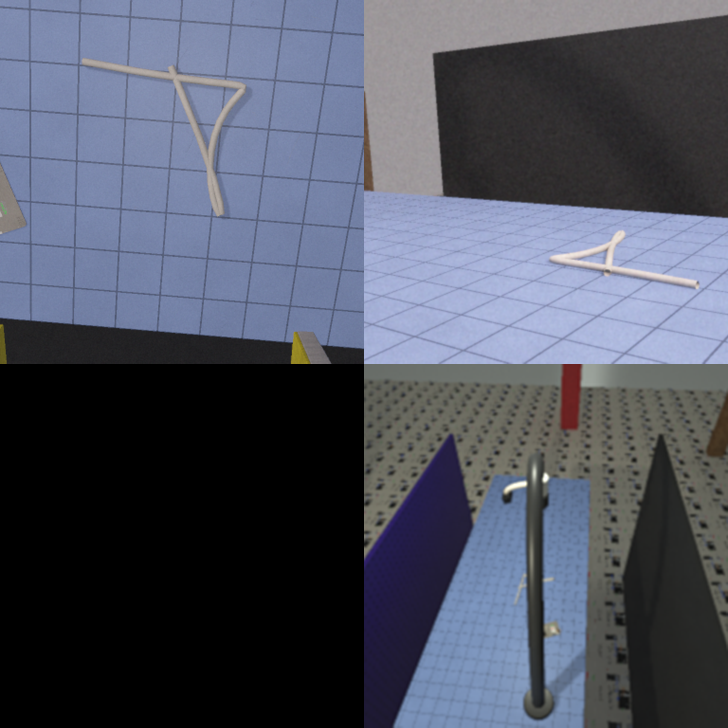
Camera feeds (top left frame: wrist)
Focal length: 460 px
[INFO] farthest of the surface at (x=156, y=26) and the surface at (x=289, y=288): The surface at (x=289, y=288).
[INFO] farthest of the surface at (x=230, y=27) and the surface at (x=285, y=300): The surface at (x=285, y=300).
[INFO] viewer distance to the surface at (x=62, y=31): 393 millimeters.
[INFO] depth to the surface at (x=52, y=141): 417 millimeters.
[INFO] the surface at (x=186, y=105) depth value: 402 millimeters.
[INFO] the surface at (x=230, y=27) ↔ the surface at (x=289, y=288) distance: 253 millimeters.
